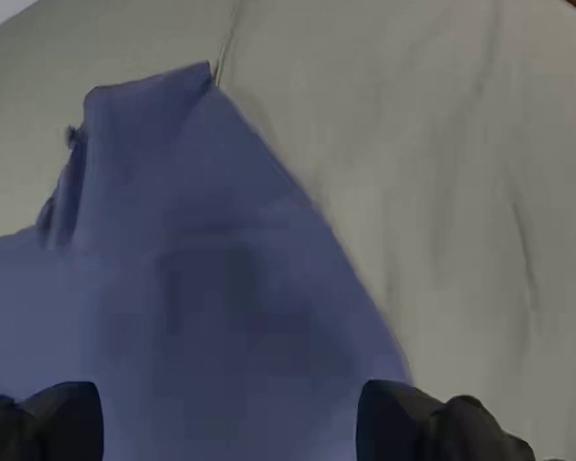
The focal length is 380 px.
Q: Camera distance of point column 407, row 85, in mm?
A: 282 mm
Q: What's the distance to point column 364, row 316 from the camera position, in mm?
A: 198 mm
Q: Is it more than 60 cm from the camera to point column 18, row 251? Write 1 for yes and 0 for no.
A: 0
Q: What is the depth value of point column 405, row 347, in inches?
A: 7.4 in
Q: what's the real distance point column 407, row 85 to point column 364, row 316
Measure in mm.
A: 190 mm
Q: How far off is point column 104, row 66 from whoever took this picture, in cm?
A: 38.6 cm
